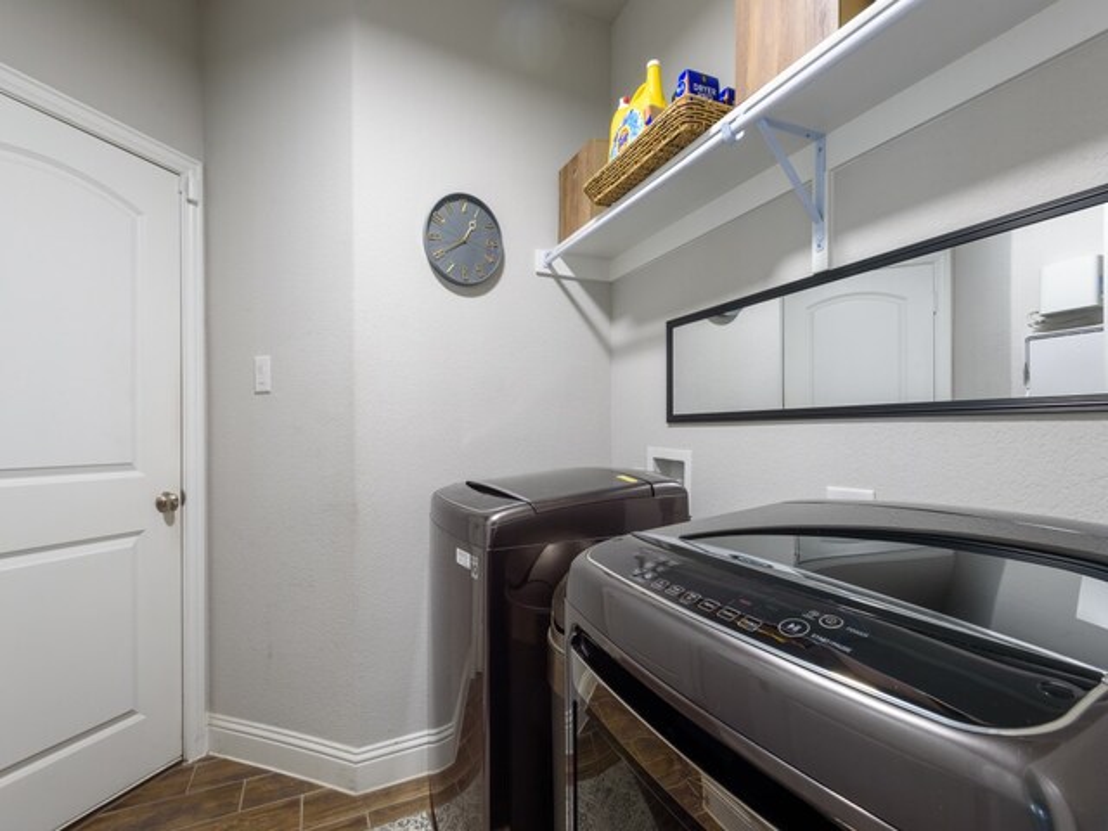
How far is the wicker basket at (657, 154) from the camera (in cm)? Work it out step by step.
Edge pixels: (587, 197), (712, 99)
True size ≈ 39.3 cm
Size in the image = √((712 - 587)² + (197 - 99)²) = 159 px
Focal length ≈ 520 px
Distance = focal length × true size / size in the image = 520 × 39.3 / 159 = 128.5 cm
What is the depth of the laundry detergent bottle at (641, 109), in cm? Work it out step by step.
Edge pixels: (657, 59), (608, 159)
True size ≈ 30.8 cm
Size in the image = √((657 - 608)² + (159 - 59)²) = 111 px
Distance = focal length × true size / size in the image = 520 × 30.8 / 111 = 144.3 cm
